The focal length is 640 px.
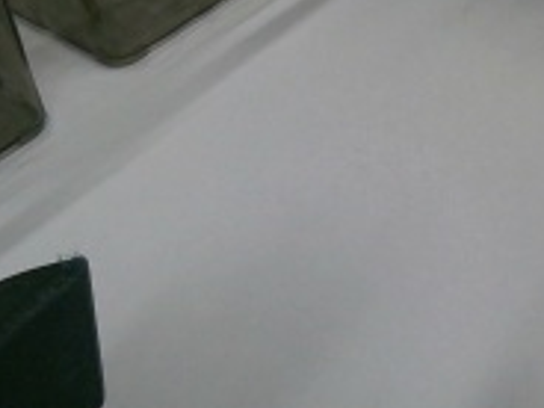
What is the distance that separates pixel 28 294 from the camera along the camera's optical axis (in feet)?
0.255

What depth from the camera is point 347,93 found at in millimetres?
232

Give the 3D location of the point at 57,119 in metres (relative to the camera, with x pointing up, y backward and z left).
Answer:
(0.028, -0.224, 0.070)

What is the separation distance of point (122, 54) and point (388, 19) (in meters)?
0.106

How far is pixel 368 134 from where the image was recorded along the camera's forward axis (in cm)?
21.7

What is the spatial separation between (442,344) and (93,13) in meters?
0.157

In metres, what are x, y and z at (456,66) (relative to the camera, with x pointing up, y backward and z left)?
(0.053, -0.242, -0.071)

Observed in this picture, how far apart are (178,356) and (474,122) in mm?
129

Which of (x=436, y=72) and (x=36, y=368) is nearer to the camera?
(x=36, y=368)

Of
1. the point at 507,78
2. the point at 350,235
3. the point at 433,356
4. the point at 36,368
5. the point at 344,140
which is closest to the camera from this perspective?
the point at 36,368

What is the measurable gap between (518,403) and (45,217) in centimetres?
14.2

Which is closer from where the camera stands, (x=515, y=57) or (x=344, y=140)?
(x=344, y=140)

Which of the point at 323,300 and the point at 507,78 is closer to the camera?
the point at 323,300

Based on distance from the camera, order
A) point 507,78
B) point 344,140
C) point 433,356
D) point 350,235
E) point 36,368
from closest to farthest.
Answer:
point 36,368 < point 433,356 < point 350,235 < point 344,140 < point 507,78

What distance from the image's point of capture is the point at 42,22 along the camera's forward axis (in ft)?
0.822

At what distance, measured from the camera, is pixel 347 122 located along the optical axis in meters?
0.221

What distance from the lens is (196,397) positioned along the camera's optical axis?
15.7 cm

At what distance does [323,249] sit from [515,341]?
59mm

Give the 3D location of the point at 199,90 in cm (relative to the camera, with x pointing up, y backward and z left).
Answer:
(4.0, -23.4, 2.4)

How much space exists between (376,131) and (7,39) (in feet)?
0.375

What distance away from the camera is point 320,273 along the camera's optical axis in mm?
180

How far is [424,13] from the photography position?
265 mm

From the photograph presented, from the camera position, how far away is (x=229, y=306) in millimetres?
174
